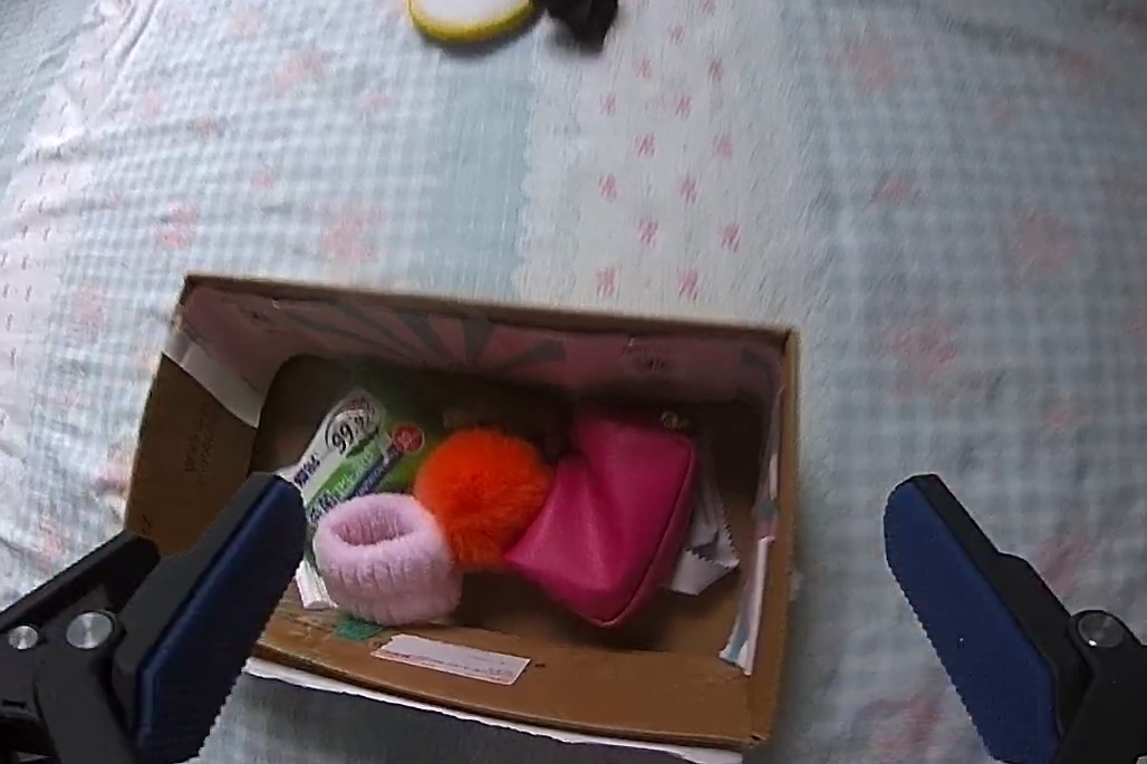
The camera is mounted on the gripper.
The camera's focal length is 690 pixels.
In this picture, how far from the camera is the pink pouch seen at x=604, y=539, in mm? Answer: It's roughly 285 mm from the lens.
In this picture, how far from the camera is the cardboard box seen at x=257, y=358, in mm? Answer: It's roughly 365 mm from the lens.
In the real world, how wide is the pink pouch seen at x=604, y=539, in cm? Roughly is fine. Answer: Looks like 6 cm.
